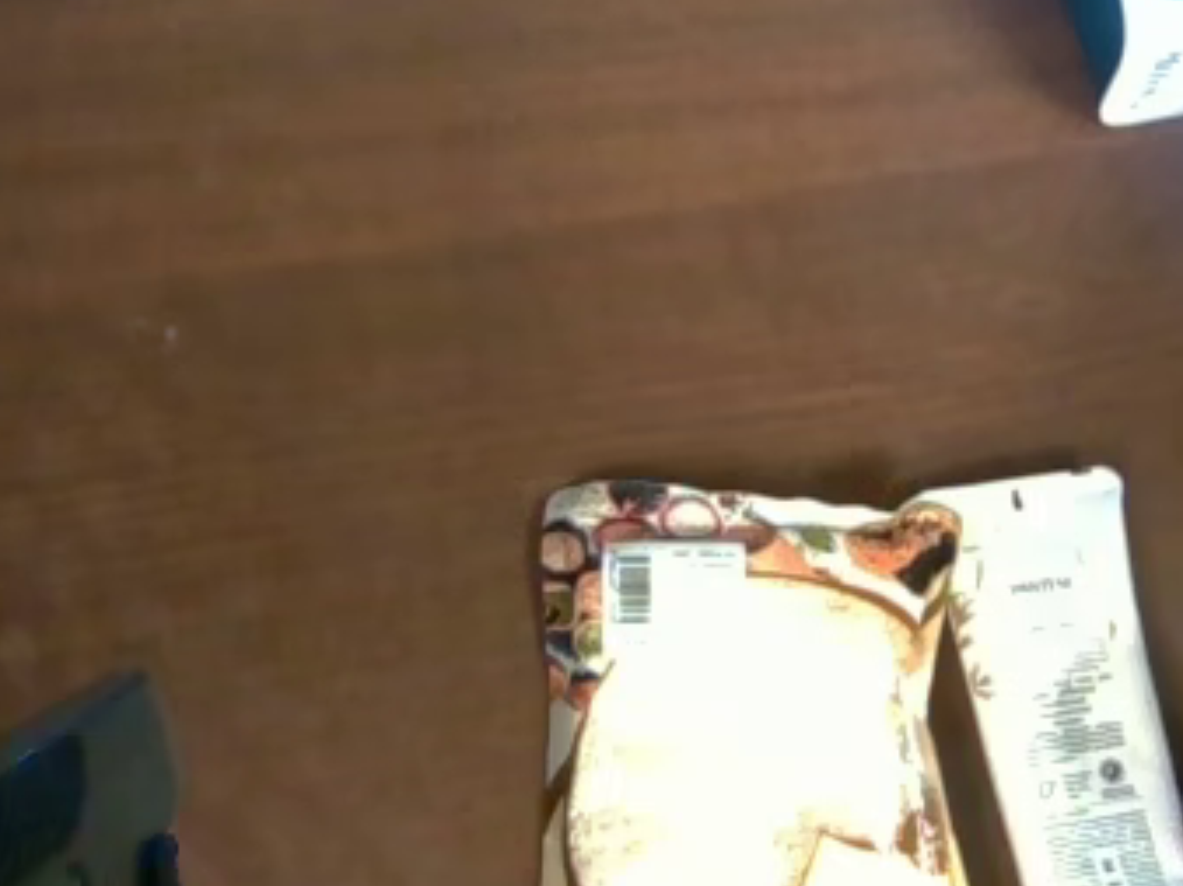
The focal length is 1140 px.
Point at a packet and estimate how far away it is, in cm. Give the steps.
Pixel: (743, 607)
Endpoints: (551, 716), (922, 716)
Size in pixels = 922 - 551 = 371 px
Actual size: about 12.9 cm
Depth = focal length * actual size / size in pixels = 1140 * 12.9 / 371 = 39.6 cm
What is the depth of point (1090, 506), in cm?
41.5
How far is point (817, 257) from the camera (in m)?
0.453
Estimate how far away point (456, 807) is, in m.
0.391
